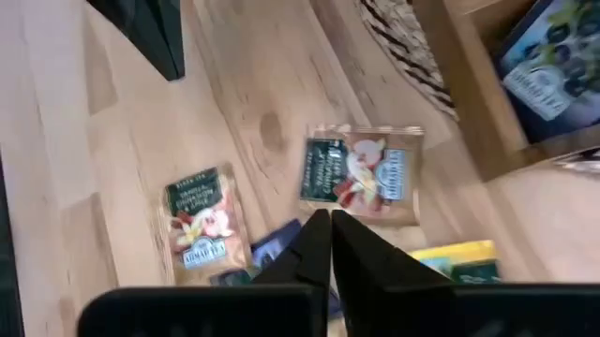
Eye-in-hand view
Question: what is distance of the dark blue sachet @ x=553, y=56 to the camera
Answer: Approx. 5.5 inches

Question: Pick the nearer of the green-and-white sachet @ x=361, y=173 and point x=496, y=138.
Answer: Point x=496, y=138

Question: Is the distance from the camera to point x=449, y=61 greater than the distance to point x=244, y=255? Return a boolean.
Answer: False

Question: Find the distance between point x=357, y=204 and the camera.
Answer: Approx. 7.8 inches

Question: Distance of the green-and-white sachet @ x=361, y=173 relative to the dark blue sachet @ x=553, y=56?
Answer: Approx. 4.5 inches

